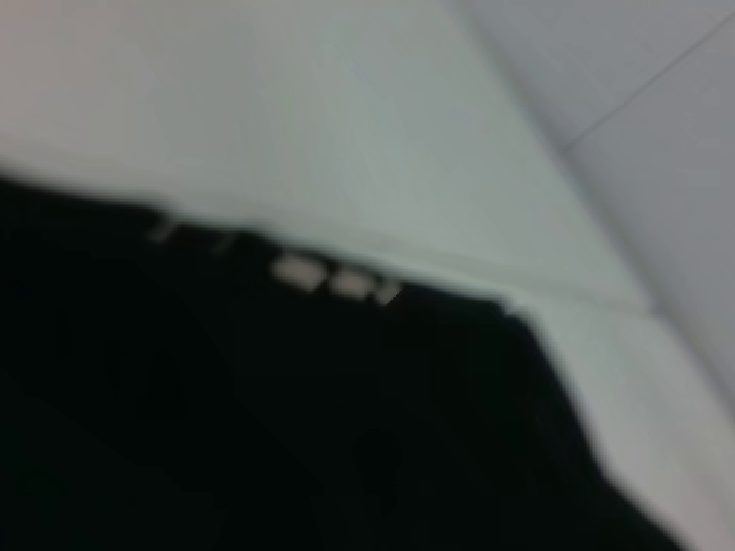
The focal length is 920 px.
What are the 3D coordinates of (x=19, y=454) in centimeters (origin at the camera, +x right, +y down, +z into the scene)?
(-10.9, 5.6, 28.6)

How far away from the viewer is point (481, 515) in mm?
462

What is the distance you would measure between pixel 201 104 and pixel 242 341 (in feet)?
0.543

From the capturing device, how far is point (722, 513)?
0.728 m

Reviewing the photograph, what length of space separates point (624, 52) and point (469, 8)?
202 mm

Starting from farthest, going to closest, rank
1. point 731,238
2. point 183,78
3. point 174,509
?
point 731,238 → point 183,78 → point 174,509

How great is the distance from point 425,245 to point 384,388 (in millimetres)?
176

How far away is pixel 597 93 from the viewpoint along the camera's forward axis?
1032 mm

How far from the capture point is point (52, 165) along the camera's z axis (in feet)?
1.264

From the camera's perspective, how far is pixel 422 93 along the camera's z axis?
821 mm

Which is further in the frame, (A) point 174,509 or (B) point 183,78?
(B) point 183,78

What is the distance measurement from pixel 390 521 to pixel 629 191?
685 millimetres

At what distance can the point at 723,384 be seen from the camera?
0.936 metres

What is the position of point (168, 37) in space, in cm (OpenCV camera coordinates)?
(-11.5, -13.7, 53.2)

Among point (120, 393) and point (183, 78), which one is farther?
point (183, 78)

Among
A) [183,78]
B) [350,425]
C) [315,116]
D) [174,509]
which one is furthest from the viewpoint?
[315,116]

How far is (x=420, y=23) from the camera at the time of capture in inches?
37.63

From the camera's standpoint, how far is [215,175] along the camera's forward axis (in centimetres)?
47.7

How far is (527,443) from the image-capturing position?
54.7cm

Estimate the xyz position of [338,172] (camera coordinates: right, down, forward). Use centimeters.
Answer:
(-1.8, -6.6, 59.1)

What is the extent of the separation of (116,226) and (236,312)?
66 millimetres

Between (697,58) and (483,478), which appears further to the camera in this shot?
(697,58)

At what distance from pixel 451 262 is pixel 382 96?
0.576 feet
